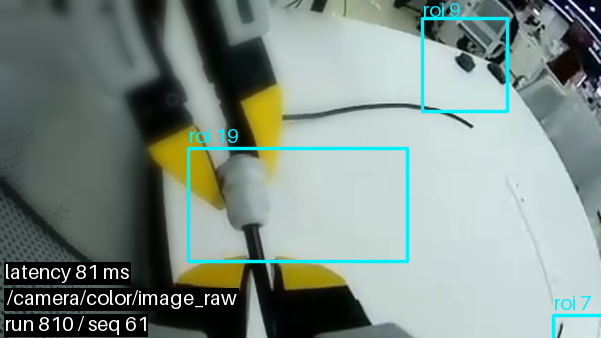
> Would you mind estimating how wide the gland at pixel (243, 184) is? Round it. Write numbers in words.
two centimetres
